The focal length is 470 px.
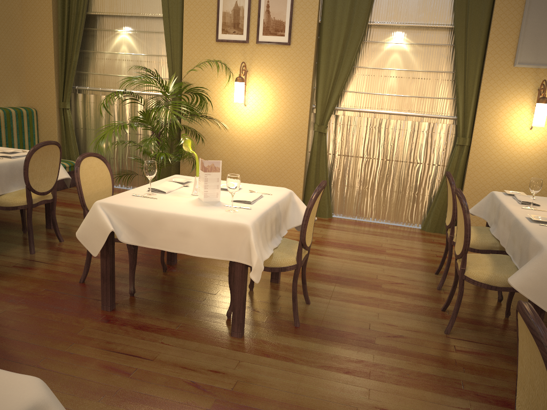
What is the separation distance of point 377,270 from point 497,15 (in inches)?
117

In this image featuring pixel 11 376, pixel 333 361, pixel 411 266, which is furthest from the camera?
pixel 411 266

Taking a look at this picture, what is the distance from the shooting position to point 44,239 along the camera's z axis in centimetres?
441

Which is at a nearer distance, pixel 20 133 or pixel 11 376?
pixel 11 376

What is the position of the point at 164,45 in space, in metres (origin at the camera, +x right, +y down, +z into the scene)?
(-1.42, -2.08, 6.15)

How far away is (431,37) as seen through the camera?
531cm

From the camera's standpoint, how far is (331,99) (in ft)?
18.2

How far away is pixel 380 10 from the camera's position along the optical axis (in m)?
5.29

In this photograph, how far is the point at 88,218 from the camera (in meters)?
2.94

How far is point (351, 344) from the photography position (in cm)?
295

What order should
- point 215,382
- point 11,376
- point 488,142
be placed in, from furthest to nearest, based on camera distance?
point 488,142 > point 215,382 > point 11,376

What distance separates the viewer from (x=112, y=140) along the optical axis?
259 inches

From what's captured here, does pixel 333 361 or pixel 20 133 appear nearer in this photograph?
pixel 333 361

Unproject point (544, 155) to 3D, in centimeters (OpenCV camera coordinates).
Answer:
(289, -53, 506)

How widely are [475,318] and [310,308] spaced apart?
1.20 m

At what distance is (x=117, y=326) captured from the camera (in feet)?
9.72

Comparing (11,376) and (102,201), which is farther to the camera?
(102,201)

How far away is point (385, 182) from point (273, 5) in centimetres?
246

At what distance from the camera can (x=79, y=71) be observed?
6.55 meters

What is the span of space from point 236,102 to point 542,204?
3526 millimetres

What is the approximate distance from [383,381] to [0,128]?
222 inches

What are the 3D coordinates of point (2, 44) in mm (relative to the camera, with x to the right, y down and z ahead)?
(-3481, -2061, 6083)

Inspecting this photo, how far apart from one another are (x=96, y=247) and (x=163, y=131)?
337 cm
